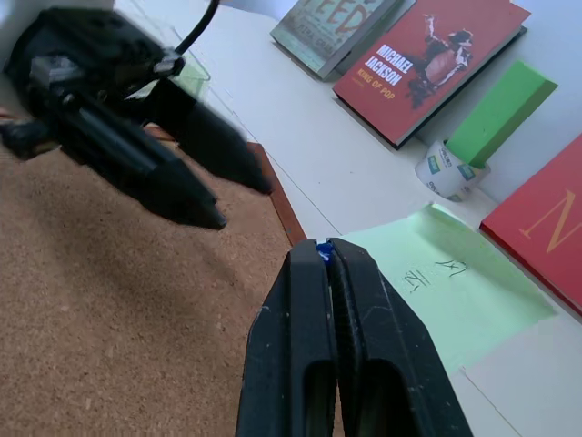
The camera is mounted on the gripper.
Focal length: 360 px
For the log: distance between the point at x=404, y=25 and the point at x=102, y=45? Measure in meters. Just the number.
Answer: 0.643
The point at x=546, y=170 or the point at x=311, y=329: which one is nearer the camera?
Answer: point at x=311, y=329
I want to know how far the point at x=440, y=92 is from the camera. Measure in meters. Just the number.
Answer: 0.591
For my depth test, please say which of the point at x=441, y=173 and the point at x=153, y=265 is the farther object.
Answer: point at x=441, y=173
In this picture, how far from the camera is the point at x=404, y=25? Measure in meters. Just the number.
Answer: 0.641
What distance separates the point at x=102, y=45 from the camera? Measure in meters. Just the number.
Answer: 0.141
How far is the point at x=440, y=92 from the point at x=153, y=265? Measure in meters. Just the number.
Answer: 0.553
